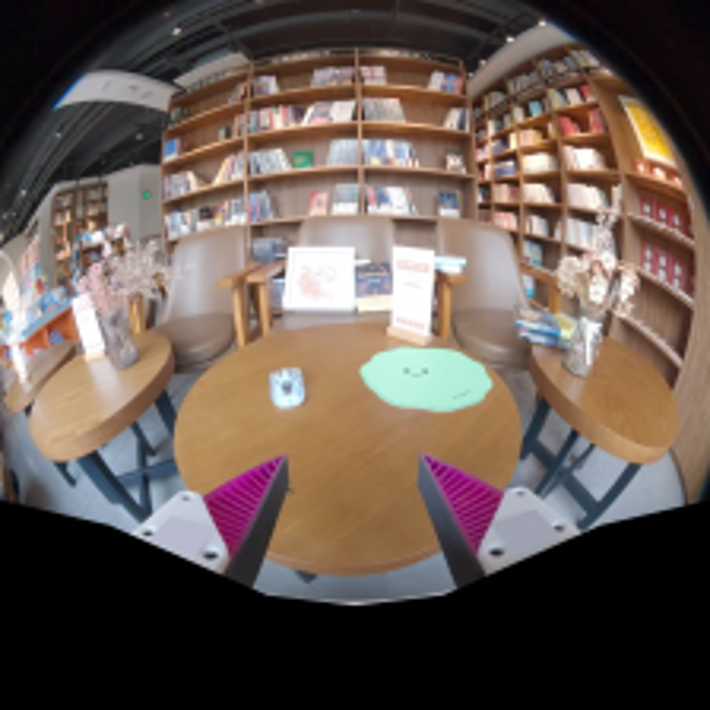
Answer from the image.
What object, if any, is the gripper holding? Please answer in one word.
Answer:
Nothing
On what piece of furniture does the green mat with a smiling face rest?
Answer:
The green mat rests on the round wooden table in the centre.
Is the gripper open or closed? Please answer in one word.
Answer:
Open
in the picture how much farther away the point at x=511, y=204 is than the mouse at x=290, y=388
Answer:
Around 2.148 metres.
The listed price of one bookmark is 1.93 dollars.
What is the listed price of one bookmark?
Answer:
The listed price of one bookmark is 1.93 dollars.
